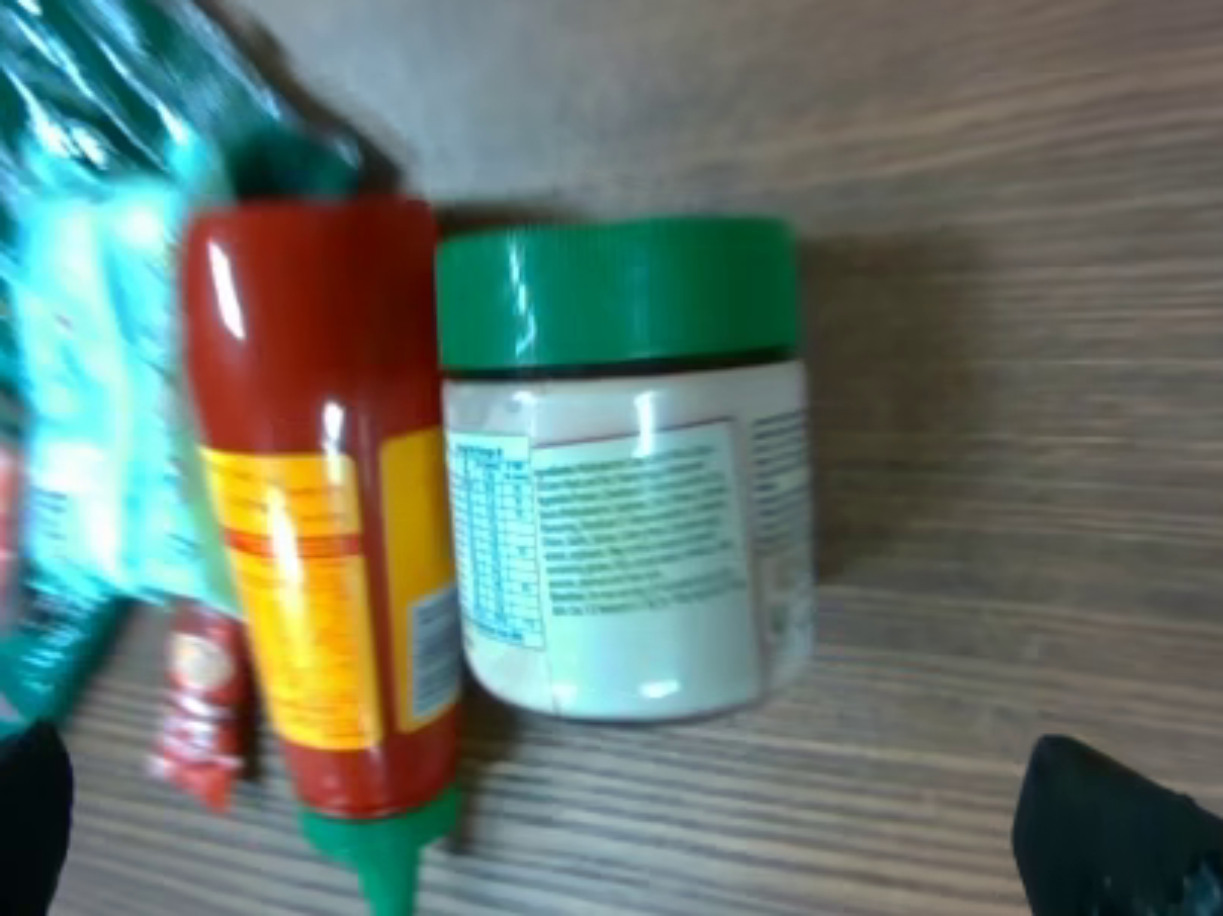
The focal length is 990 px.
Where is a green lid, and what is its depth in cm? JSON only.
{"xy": [644, 289], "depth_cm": 15.4}
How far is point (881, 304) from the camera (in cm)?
19.7
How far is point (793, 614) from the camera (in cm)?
17.0
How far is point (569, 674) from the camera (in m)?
0.163
